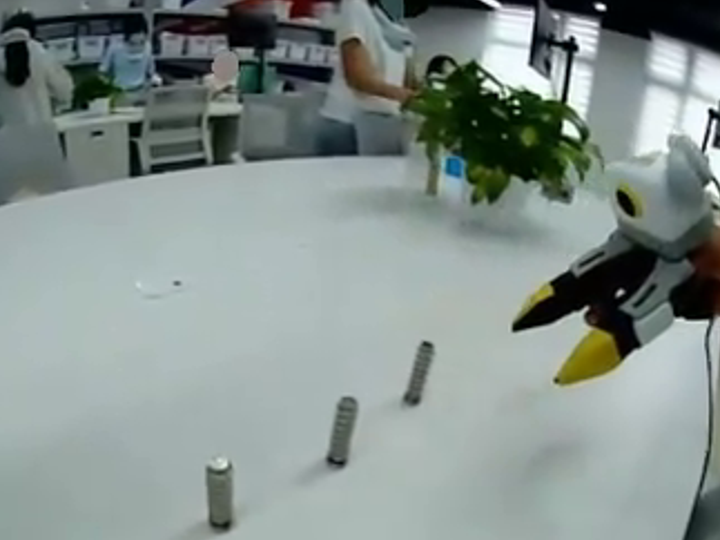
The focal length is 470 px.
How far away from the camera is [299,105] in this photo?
3.291 m

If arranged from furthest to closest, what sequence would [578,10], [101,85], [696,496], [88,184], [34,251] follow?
1. [578,10]
2. [101,85]
3. [88,184]
4. [34,251]
5. [696,496]

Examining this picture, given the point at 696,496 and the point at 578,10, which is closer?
the point at 696,496

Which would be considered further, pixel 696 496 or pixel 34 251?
pixel 34 251

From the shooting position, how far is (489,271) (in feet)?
2.419

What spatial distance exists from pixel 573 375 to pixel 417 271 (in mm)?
394

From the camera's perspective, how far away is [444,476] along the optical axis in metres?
0.320

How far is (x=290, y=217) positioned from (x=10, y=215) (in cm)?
57.5

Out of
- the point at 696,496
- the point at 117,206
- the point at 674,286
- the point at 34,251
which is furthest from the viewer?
the point at 117,206

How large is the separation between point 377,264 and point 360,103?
43.48 inches

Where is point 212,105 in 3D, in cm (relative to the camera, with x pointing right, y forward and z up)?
(-96.9, 302.1, 117.0)

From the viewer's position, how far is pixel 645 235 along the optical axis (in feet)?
1.001

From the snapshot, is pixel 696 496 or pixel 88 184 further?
pixel 88 184

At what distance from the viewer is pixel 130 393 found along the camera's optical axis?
13.79 inches

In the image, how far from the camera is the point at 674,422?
429 millimetres

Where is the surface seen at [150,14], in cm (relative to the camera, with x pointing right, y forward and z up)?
(-234.4, 470.6, 322.9)

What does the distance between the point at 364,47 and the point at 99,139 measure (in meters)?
1.867

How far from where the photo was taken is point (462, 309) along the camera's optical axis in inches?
23.26

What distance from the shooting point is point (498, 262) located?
2.575 feet

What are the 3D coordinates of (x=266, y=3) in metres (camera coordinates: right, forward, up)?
(-1.138, 5.699, 3.755)

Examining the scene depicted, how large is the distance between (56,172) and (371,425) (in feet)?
3.969

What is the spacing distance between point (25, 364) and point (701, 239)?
1.903 feet

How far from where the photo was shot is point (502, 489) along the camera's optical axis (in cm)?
31.5
